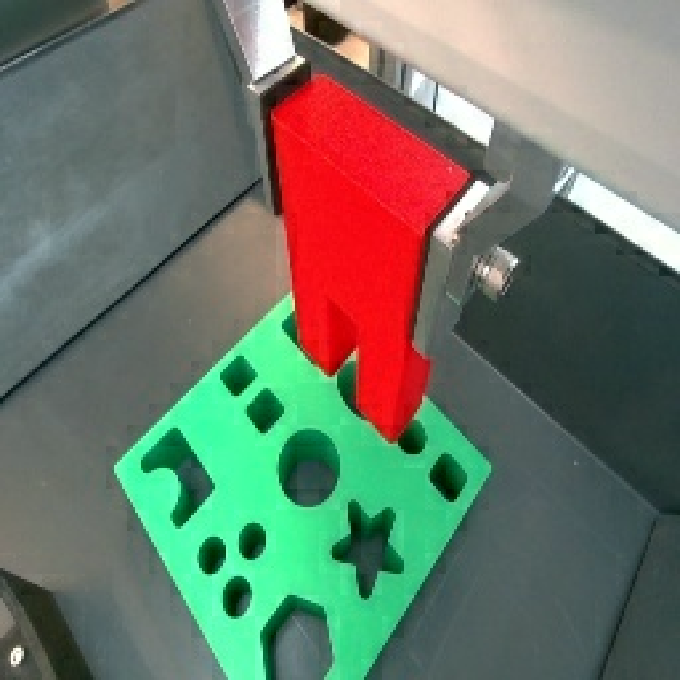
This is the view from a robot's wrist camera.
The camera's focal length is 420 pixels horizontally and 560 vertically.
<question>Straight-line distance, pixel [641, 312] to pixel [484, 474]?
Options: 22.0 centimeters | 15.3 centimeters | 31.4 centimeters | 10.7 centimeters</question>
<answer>15.3 centimeters</answer>
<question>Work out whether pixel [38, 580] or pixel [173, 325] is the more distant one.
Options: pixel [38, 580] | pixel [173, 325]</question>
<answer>pixel [173, 325]</answer>
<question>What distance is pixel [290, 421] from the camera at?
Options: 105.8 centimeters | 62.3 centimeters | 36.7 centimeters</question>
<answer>36.7 centimeters</answer>
